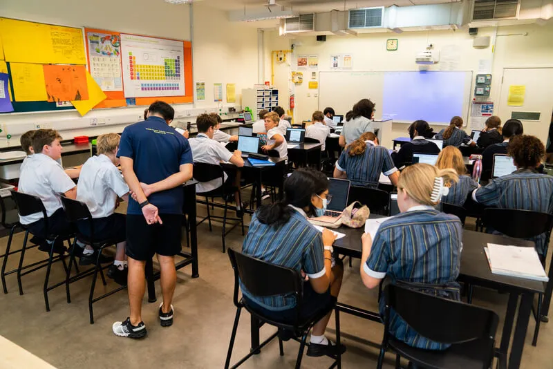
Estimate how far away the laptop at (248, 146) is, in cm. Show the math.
Edge pixels: (237, 145), (259, 145)
Physical size ~ 27.1 cm
Size in the image = 259 - 237 = 22 px
Focal length ~ 390 px
Depth = focal length * physical size / size in the image = 390 * 27.1 / 22 = 480.4 cm
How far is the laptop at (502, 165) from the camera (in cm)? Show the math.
Edge pixels: (492, 168), (516, 168)
Physical size ~ 22.3 cm
Size in the image = 516 - 492 = 24 px
Depth = focal length * physical size / size in the image = 390 * 22.3 / 24 = 362.4 cm
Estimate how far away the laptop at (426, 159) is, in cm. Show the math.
Edge pixels: (412, 158), (437, 159)
Physical size ~ 25.7 cm
Size in the image = sqrt((437 - 412)**2 + (159 - 158)**2) = 25 px
Depth = focal length * physical size / size in the image = 390 * 25.7 / 25 = 400.9 cm
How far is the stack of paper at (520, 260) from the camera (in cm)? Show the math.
Edge pixels: (484, 247), (547, 281)
Physical size ~ 33.2 cm
Size in the image = sqrt((547 - 484)**2 + (281 - 247)**2) = 72 px
Depth = focal length * physical size / size in the image = 390 * 33.2 / 72 = 179.8 cm
